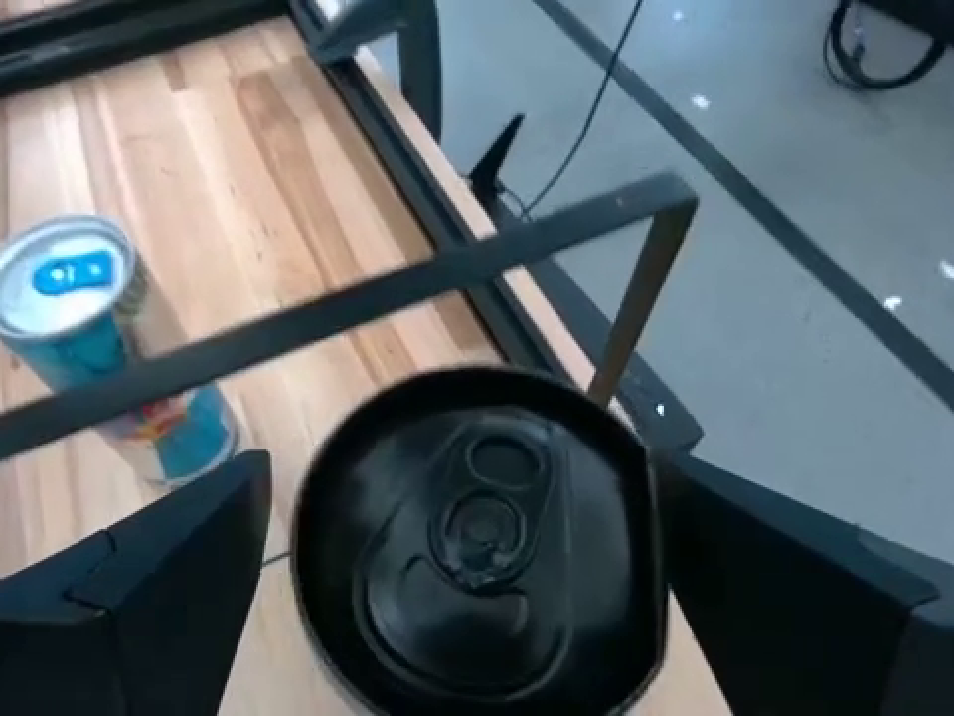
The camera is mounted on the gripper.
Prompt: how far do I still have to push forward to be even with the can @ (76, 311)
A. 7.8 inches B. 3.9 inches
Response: B.

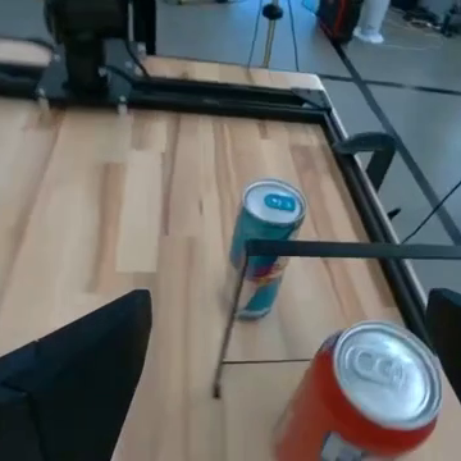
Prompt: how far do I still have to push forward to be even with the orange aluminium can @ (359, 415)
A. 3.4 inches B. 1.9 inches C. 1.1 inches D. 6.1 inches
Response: B.

